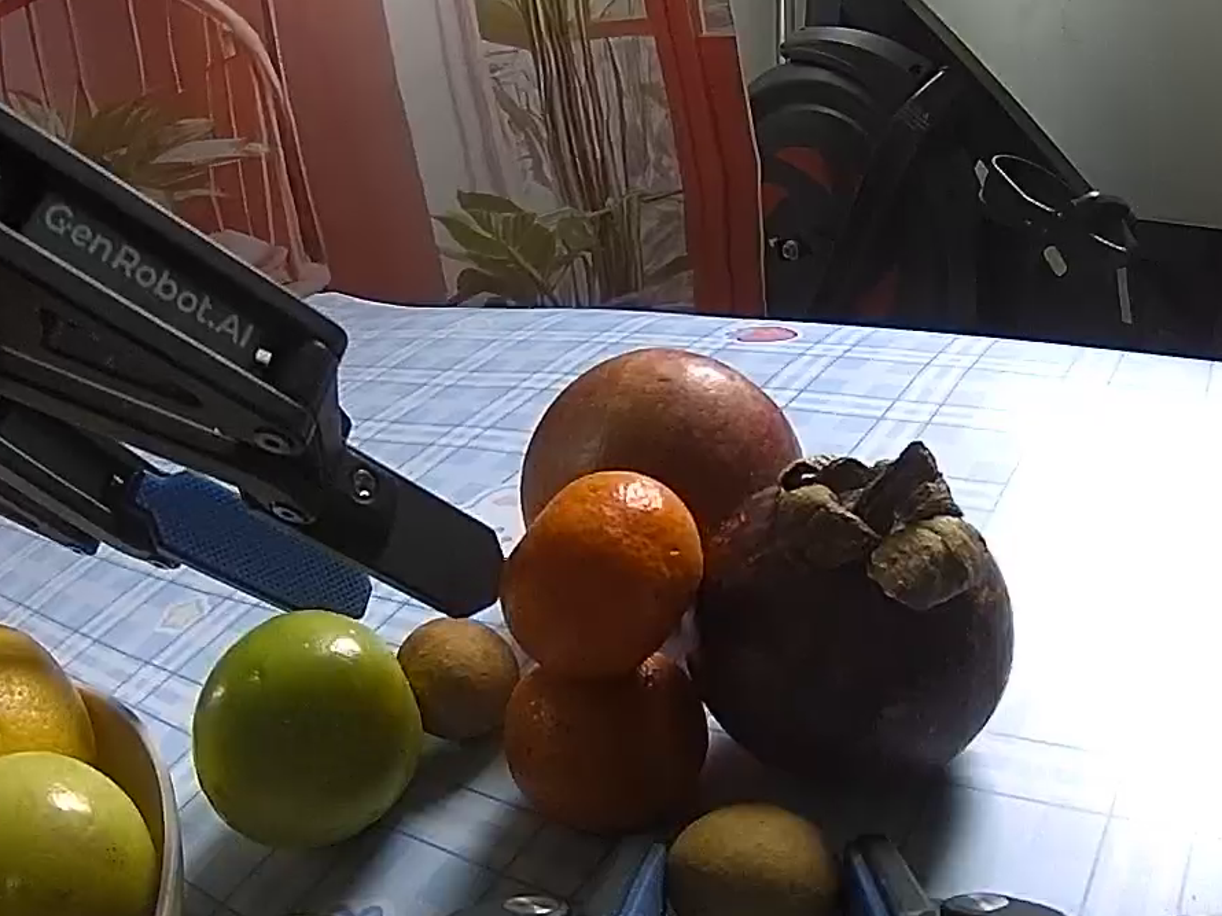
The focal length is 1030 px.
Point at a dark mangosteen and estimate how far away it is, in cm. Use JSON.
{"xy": [851, 650], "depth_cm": 16.4}
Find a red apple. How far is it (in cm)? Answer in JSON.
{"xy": [659, 430], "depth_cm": 21.4}
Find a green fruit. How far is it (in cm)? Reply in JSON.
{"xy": [305, 728], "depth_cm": 17.5}
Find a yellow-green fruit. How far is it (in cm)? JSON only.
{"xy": [41, 883], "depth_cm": 13.8}
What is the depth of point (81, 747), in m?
0.181
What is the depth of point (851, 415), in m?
0.332
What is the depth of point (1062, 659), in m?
0.215
